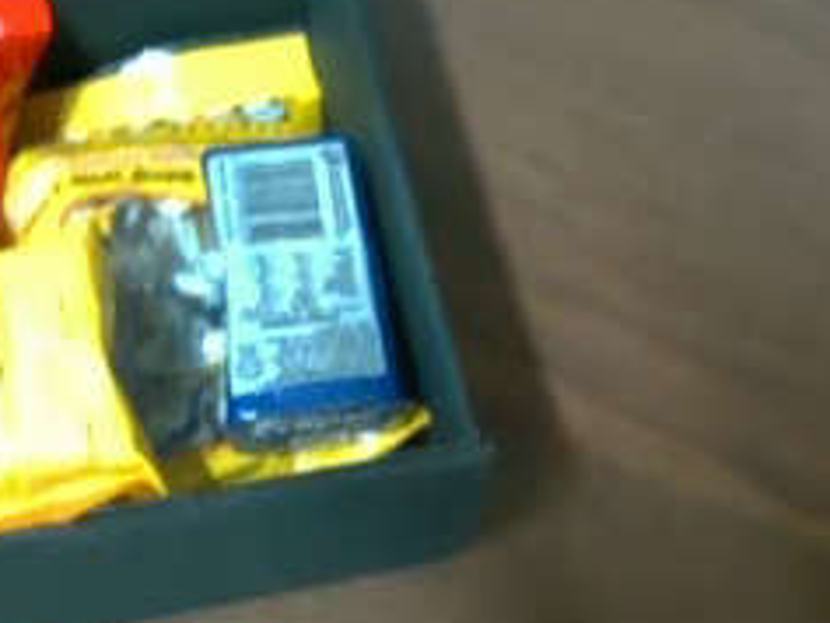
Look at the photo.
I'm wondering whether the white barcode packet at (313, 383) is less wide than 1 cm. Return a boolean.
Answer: false
